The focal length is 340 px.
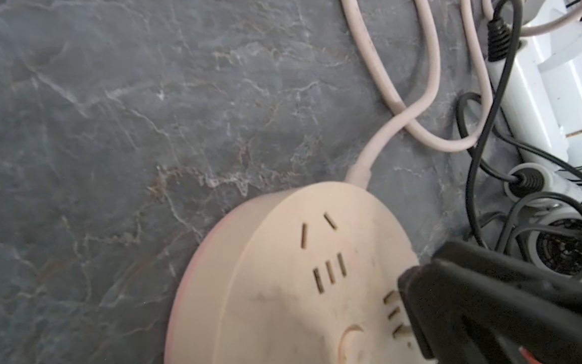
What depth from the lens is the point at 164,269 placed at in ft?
0.33

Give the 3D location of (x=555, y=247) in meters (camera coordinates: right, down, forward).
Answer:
(0.228, 0.055, 0.321)

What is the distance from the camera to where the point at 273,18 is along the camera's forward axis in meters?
0.16

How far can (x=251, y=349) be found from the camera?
0.275 feet

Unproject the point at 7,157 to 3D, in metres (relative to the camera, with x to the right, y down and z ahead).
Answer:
(-0.071, -0.006, 0.078)

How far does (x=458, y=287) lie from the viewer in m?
0.10

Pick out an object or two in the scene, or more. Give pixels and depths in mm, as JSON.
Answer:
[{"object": "round beige socket hub", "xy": [295, 325], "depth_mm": 95}]

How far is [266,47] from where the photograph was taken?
149mm

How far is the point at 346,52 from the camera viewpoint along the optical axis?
0.19 meters

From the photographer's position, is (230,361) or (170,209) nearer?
(230,361)

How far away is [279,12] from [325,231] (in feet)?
0.33

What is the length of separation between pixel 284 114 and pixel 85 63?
7.9 cm

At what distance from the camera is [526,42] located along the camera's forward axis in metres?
0.32

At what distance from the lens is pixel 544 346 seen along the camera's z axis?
0.287 ft

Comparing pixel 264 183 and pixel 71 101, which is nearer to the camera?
pixel 71 101

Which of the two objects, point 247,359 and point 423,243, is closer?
point 247,359

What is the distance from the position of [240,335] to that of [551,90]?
38.4 cm

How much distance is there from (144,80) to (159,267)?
5.6cm
